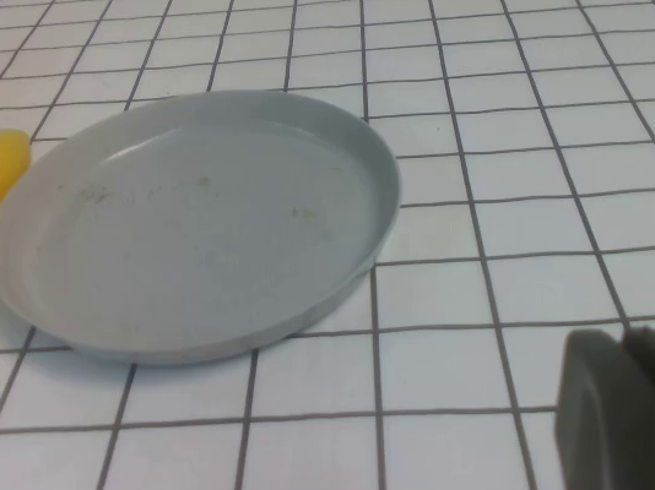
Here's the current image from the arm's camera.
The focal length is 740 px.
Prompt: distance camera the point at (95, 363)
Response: ~28.5cm

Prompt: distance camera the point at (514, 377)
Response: ~26.3cm

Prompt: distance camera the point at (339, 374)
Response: ~27.1cm

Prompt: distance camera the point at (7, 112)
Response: ~43.4cm

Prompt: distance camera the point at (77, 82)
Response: ~45.3cm

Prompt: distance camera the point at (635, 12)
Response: ~46.3cm

